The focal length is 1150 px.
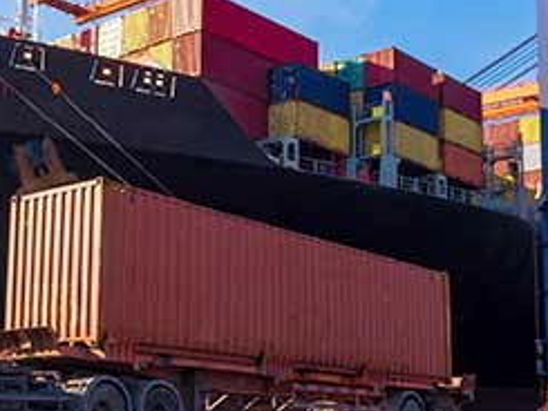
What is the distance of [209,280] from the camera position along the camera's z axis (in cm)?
1652

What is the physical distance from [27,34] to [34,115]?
878cm

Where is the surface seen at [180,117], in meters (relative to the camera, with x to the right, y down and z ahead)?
(-1.85, -1.74, 22.59)

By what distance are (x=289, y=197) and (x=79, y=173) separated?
479cm

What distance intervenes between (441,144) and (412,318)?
9.53 metres

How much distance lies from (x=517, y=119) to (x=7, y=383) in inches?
1278

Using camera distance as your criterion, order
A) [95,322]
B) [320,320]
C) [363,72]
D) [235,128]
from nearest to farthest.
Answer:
1. [95,322]
2. [320,320]
3. [235,128]
4. [363,72]

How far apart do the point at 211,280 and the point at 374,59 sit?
42.3 feet

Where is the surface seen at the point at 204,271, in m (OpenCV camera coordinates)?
(-1.00, 0.95, 16.47)

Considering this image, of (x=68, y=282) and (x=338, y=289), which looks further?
(x=338, y=289)

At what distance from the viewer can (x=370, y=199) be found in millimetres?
25695

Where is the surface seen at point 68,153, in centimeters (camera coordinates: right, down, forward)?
(-385, -98, 2135)

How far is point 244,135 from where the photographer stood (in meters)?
23.3

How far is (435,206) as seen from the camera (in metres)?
27.3

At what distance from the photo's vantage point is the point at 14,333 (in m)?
15.3

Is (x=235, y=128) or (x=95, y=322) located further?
(x=235, y=128)

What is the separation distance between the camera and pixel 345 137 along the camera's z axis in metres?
26.7

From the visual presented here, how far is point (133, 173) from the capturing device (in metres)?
22.2

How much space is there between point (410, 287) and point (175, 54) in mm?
7333

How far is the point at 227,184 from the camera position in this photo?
2320cm

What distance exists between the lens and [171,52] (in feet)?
80.0

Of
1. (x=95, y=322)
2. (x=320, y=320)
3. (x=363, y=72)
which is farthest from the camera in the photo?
(x=363, y=72)
